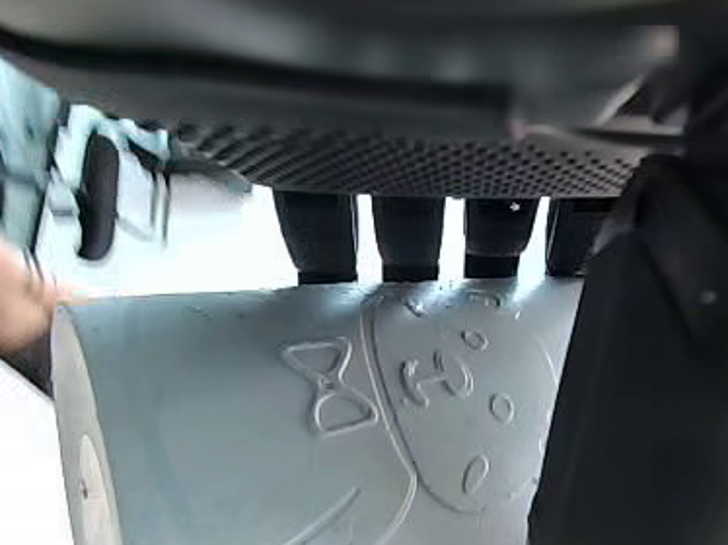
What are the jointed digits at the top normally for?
Gripping and holding objects

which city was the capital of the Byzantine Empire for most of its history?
Constantinople

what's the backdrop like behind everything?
Bright, washed-out white

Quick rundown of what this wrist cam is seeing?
A rounded grey object with raised cartoon-like outlines, including a bow shape, fills the lower part of the view. Black robot fingers and a dotted, textured palm are right above it. The background is bright and blurry, with a skin-toned patch and some white and black equipment on the left.

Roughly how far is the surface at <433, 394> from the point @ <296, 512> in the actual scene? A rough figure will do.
Measured in 3D, the distance from the surface at <433, 394> to the point @ <296, 512> is 29 mm.

